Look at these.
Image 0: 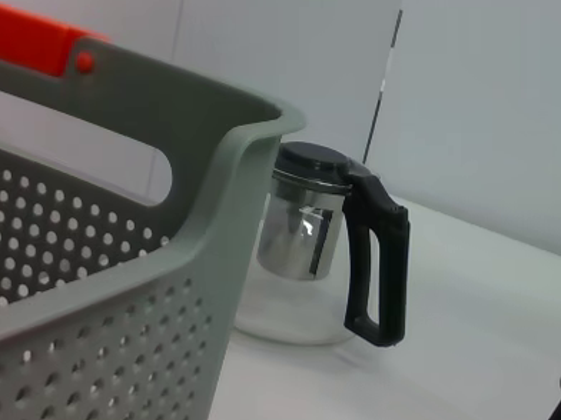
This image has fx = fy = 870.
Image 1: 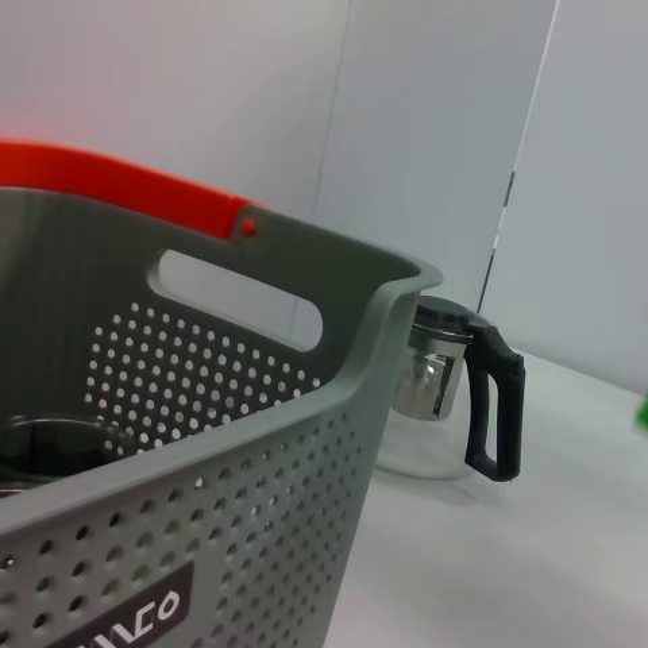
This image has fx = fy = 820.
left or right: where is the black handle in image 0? right
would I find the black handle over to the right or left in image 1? right
